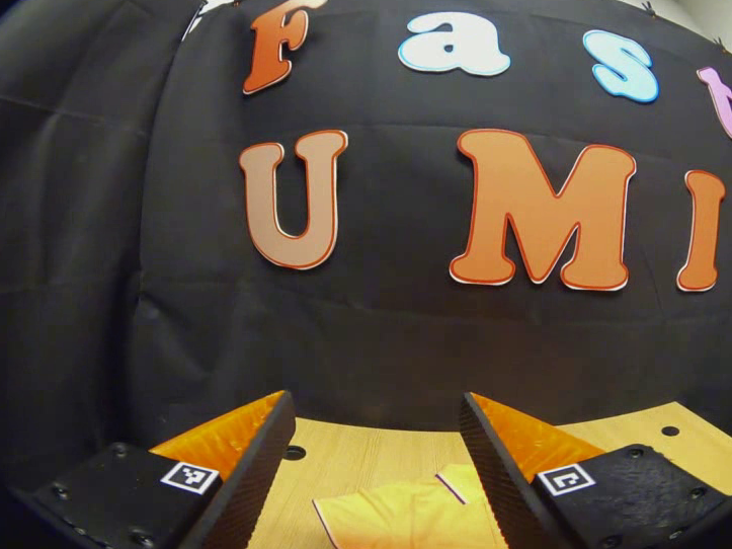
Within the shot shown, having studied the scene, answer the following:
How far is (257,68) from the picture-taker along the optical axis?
0.503 metres

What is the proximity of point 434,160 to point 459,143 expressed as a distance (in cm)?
4.8

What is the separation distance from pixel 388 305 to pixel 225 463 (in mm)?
446

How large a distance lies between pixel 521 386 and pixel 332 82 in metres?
0.691

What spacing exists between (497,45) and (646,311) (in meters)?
0.577

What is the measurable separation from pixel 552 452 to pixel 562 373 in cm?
49.9

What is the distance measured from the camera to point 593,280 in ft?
1.356

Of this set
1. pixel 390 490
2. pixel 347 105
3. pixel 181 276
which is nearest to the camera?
pixel 390 490

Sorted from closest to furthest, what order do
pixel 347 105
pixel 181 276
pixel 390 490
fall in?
pixel 390 490
pixel 347 105
pixel 181 276

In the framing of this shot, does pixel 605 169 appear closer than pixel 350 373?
Yes

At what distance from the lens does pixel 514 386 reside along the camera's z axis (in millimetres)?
497

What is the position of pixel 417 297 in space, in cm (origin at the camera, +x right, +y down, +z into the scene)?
(8.1, 4.1, 50.4)

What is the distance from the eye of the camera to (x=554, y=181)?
0.402 m

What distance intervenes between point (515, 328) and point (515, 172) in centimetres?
27.7

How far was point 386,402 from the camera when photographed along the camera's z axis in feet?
1.822

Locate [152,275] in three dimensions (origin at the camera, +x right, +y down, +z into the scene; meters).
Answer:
(-0.465, 0.007, 0.596)

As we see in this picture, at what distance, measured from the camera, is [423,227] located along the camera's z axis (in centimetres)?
47.7

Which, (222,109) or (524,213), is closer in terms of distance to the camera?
(524,213)

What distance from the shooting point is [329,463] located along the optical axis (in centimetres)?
42.3

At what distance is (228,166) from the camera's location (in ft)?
1.832

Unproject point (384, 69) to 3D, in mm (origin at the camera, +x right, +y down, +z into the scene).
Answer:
(26, -385, 437)

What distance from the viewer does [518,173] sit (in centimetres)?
41.4

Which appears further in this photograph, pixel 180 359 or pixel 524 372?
pixel 180 359
